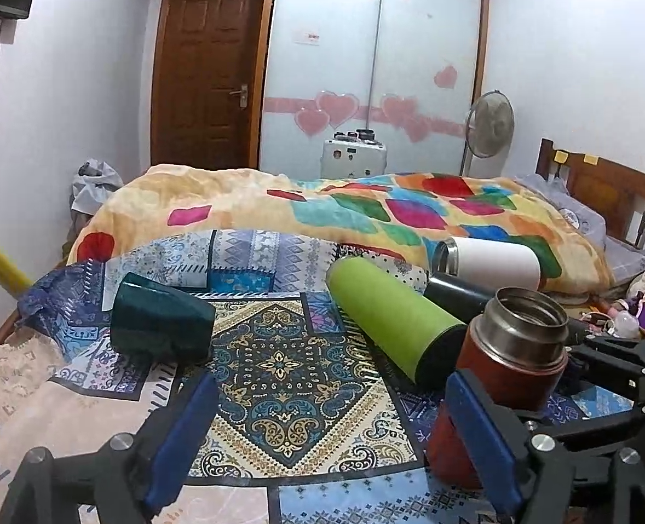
Question: Out of the patterned bedspread at (250, 385) and pixel (76, 229), which is closer in?
Answer: patterned bedspread at (250, 385)

Question: Seen from the camera, which is farther off, pixel (339, 430) or pixel (93, 211)?
Answer: pixel (93, 211)

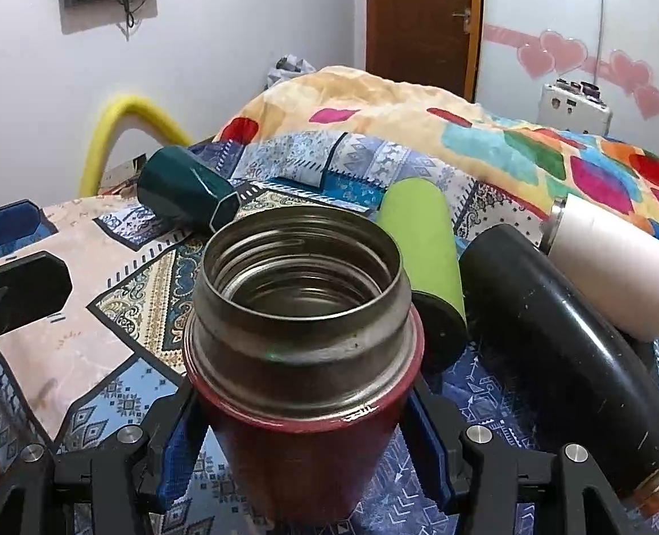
Question: Out of the red flask at (306, 414) and pixel (545, 357), which is closer in?
Answer: red flask at (306, 414)

Question: Seen from the camera, which is farther off, pixel (239, 208) or pixel (583, 399)?
Answer: pixel (239, 208)

